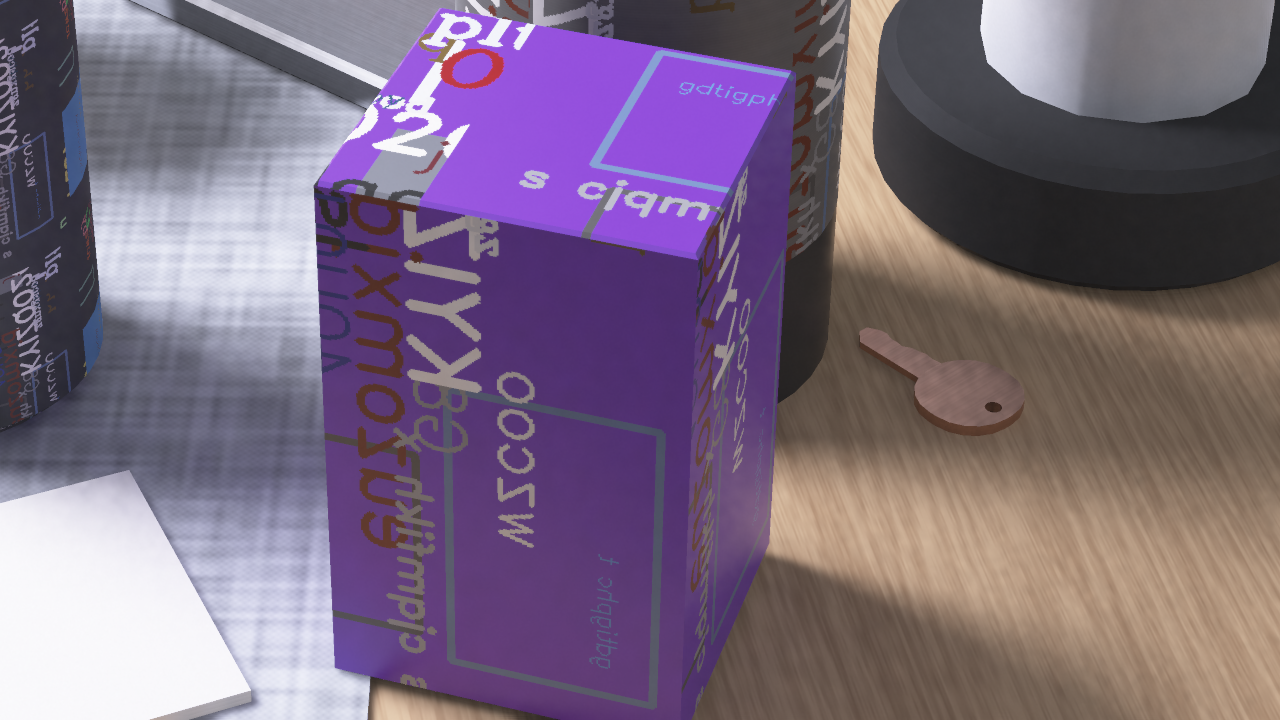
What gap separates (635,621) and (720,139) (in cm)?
9.8

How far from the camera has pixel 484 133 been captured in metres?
0.638

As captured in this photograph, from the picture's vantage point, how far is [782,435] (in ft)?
2.516

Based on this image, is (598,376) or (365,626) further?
(365,626)

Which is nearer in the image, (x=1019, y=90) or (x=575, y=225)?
(x=575, y=225)

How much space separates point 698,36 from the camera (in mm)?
704

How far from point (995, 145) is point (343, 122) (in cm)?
17.3

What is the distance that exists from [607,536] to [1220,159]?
222 mm

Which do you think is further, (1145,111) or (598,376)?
(1145,111)

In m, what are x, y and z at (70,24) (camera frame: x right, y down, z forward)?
(-0.123, -0.072, 0.723)

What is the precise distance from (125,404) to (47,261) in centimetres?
4.6

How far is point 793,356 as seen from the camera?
773mm

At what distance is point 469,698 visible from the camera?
0.689 metres

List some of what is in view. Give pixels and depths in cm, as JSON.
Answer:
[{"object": "box", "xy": [552, 365], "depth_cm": 63.2}]

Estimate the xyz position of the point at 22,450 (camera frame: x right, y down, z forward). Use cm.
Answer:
(-13.9, 2.0, 75.3)

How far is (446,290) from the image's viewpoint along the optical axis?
62.9 cm

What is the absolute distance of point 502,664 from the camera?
68.1 centimetres

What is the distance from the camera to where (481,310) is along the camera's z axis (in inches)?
24.78
